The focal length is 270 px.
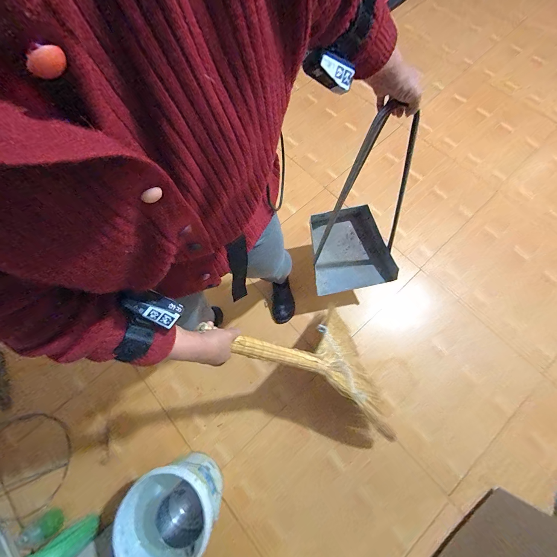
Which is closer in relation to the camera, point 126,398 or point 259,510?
point 259,510

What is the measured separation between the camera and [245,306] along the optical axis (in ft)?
3.778

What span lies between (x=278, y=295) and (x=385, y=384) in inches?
23.29

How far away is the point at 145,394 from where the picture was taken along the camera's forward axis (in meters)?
1.130

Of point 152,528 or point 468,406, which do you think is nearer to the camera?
point 152,528

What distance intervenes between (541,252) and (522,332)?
16.74 inches

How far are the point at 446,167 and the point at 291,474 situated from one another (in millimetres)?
1629

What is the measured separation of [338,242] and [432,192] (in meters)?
0.709

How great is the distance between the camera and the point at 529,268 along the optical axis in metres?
1.242

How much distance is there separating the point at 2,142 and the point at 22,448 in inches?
57.84

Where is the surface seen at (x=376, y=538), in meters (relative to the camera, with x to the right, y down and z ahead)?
(0.347, 0.921, 0.958)

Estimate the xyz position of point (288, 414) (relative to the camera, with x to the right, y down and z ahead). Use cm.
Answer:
(3.7, 53.0, 105.2)

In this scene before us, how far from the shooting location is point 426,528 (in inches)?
37.54

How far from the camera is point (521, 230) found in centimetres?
131.4

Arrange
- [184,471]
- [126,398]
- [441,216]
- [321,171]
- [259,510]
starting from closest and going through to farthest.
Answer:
1. [184,471]
2. [259,510]
3. [126,398]
4. [441,216]
5. [321,171]

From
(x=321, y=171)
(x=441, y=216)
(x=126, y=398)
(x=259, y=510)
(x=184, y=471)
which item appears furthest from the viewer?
(x=321, y=171)

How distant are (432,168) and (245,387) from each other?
1.466 metres

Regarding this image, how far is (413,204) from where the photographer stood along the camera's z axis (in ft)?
4.641

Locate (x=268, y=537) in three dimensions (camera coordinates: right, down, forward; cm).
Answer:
(-3.6, 91.3, 95.4)

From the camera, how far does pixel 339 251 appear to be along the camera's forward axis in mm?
1107

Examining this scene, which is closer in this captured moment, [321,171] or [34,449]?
[34,449]

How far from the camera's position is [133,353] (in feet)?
1.132

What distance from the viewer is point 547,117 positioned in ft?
5.166
